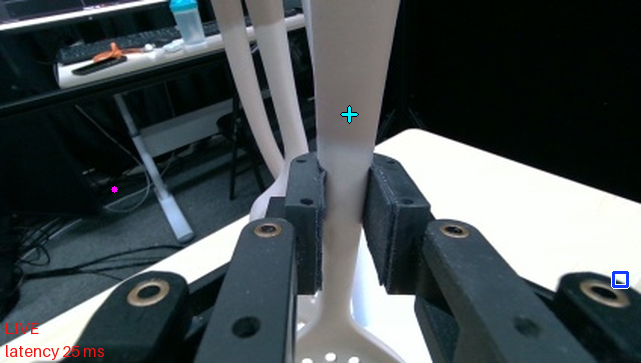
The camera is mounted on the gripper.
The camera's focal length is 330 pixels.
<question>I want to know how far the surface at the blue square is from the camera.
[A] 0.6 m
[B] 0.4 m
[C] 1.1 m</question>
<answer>B</answer>
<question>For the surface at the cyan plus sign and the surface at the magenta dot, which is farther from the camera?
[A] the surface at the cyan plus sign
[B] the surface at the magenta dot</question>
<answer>B</answer>
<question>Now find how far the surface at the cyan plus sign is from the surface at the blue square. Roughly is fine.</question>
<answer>0.4 m</answer>
